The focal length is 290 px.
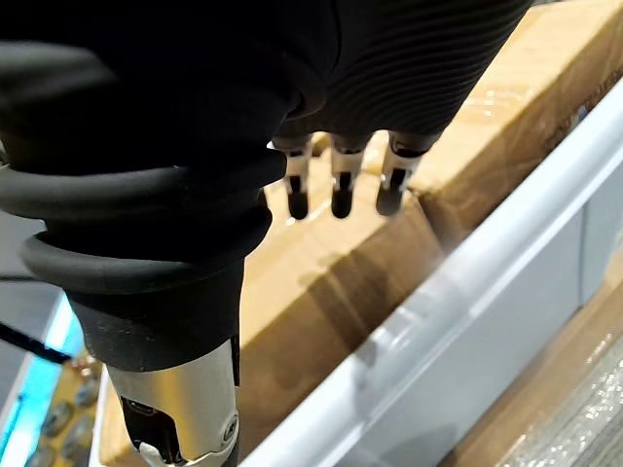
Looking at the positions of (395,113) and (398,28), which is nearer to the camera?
(398,28)

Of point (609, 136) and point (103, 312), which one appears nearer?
point (103, 312)

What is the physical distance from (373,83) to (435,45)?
1.5 centimetres

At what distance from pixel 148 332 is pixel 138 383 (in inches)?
0.61

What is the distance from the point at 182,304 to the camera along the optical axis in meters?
0.06

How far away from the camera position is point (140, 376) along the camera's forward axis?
0.07m

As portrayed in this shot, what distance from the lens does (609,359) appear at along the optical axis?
44.5 centimetres

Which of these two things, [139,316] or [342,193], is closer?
[139,316]

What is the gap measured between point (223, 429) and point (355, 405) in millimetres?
112

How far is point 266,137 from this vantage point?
0.201 ft

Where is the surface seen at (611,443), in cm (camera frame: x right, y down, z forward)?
(42.4, 27.5, 38.8)

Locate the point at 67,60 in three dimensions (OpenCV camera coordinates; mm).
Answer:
(-31, -24, 38)

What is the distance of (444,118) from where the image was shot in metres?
0.09

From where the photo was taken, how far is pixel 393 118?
8.9 cm

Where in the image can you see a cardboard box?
(322, 282)

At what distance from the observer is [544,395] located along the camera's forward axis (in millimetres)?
463

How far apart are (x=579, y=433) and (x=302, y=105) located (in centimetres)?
60.8

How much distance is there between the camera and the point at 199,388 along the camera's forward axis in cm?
7.3
